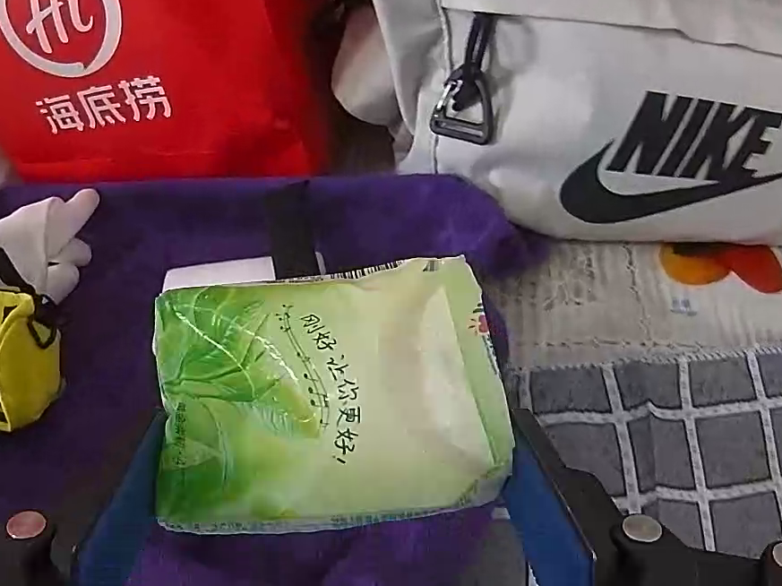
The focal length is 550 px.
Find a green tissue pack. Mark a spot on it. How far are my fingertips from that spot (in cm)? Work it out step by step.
Where the fingertips would meet: pixel (338, 424), depth: about 12.9 cm
Green tissue pack: pixel (345, 400), depth: about 11.0 cm
Forward = object depth - fingertip depth = 11.0 - 12.9 = -1.9 cm
Right of the fingertips: about 0.1 cm
Down from the fingertips: about -1.1 cm
Straight-line distance = sqrt(forward^2 + right^2 + down^2) = sqrt((-1.9)^2 + 0.1^2 + (-1.1)^2) = 2.2 cm
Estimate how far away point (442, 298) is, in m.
0.119
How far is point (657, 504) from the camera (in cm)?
18.0
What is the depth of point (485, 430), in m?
0.105
